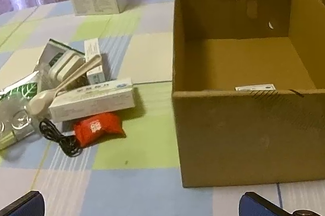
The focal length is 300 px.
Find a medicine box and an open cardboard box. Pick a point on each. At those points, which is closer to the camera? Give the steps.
Medicine box: at (95, 102), depth: about 40.6 cm
Open cardboard box: at (275, 126), depth: about 24.7 cm
Compare the depths: 24.7 < 40.6
Answer: open cardboard box
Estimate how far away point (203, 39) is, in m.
0.542
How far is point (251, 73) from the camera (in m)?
0.451
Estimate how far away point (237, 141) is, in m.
0.263
